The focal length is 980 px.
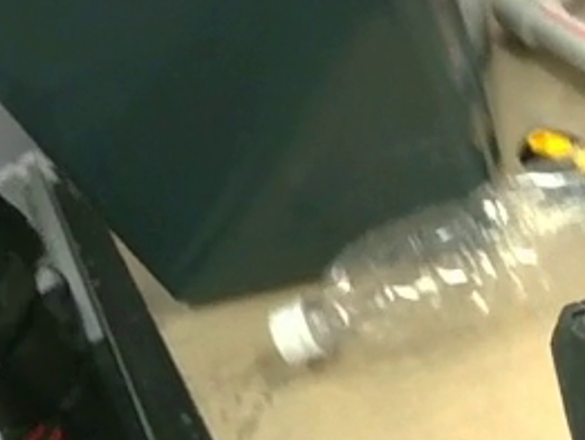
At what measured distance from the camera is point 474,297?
49.7 centimetres

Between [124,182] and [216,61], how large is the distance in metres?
0.104

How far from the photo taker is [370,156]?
49.5 cm

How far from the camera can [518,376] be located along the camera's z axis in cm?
49.1

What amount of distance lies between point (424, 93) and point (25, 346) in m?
0.264

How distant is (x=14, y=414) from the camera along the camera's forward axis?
1.861 feet

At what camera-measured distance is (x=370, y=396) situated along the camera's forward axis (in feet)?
1.693

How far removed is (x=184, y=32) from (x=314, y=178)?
107 millimetres

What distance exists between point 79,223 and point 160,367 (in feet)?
0.668

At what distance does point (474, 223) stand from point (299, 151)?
9.7cm

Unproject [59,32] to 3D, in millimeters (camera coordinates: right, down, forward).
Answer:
(-109, -87, 451)

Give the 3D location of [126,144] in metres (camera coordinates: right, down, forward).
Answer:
(-0.086, -0.039, 0.502)

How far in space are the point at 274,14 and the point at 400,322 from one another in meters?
0.170

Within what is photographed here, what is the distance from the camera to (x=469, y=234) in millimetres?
498

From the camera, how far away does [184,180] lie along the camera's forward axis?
1.698ft

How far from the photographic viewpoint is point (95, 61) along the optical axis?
18.19 inches

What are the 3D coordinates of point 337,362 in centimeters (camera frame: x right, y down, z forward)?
(2.4, 8.0, 54.3)

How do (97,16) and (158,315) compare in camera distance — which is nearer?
(97,16)

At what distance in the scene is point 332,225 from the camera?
1.759 ft
